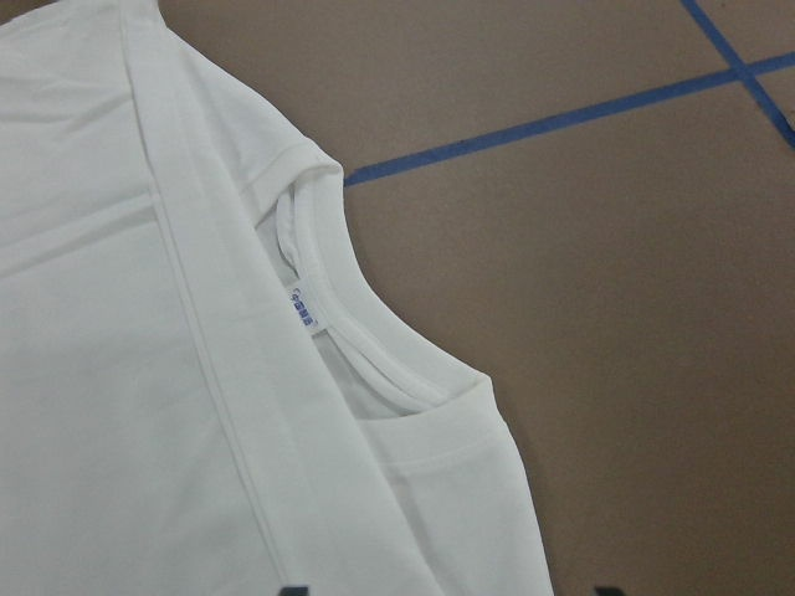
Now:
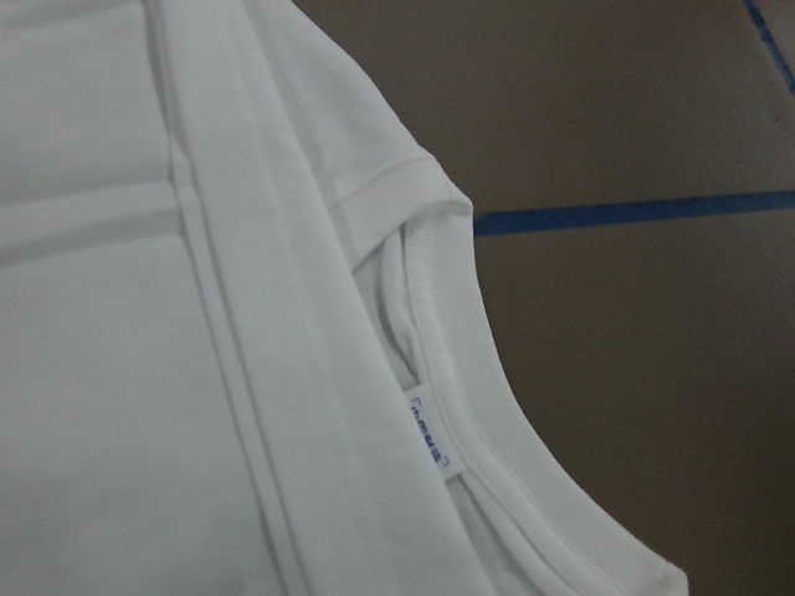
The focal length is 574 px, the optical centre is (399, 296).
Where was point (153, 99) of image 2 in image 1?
[138, 151]
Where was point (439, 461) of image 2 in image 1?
[310, 324]
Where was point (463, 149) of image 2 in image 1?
[340, 130]
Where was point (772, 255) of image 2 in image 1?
[626, 144]
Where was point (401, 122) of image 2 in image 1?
[292, 124]
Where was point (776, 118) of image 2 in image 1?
[651, 27]
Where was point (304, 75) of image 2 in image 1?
[228, 112]
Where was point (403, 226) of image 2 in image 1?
[291, 189]
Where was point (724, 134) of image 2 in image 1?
[586, 57]
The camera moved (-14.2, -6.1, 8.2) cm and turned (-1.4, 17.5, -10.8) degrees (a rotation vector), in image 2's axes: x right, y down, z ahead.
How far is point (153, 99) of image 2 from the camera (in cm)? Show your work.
Match in image 1: (138, 151)
Lens distortion: small
Without the rotation = (138, 151) rotated by (1.4, -17.5, 10.8) degrees = (-75, 27)
Shift in x = -75 - 153 = -228 px
Pixels from centre = -75 - 399 = -474 px
Depth = (focal length * move right - pixels from centre * move ahead) / shift = (574 * (-14.2) - (-474) * 8.2) / (-228) = (-8150.8 - (-3886.8)) / (-228) = -4264 / (-228) = 18.7 cm
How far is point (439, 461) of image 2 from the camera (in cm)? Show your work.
Match in image 1: (310, 324)
Lens distortion: small
Without the rotation = (310, 324) rotated by (1.4, -17.5, 10.8) degrees = (113, 275)
Shift in x = 113 - 439 = -326 px
Pixels from centre = 113 - 399 = -286 px
Depth = (focal length * move right - pixels from centre * move ahead) / shift = (574 * (-14.2) - (-286) * 8.2) / (-326) = (-8150.8 - (-2345.2)) / (-326) = -5805.6 / (-326) = 17.8 cm
